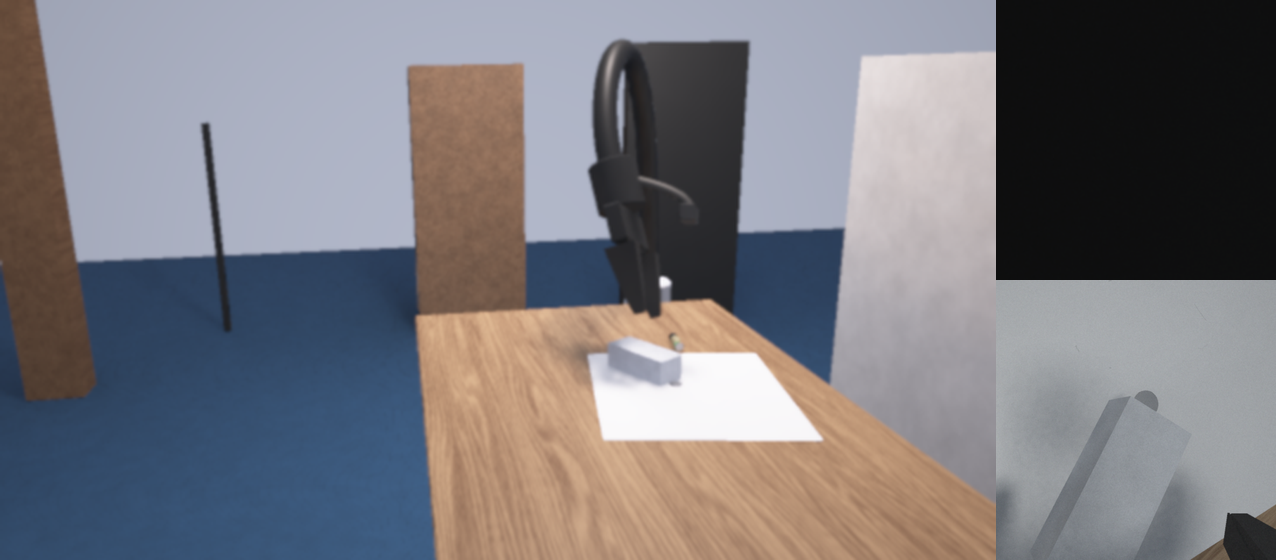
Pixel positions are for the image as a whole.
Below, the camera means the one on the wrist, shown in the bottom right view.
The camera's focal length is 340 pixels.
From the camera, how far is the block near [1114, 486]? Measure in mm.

185 millimetres

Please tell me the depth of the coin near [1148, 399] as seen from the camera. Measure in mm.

232 millimetres

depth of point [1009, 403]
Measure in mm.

198 millimetres

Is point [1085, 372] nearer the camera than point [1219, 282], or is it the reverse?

Point [1085, 372]

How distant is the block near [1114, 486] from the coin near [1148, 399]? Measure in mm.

71 millimetres

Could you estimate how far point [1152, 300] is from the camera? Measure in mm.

237 millimetres

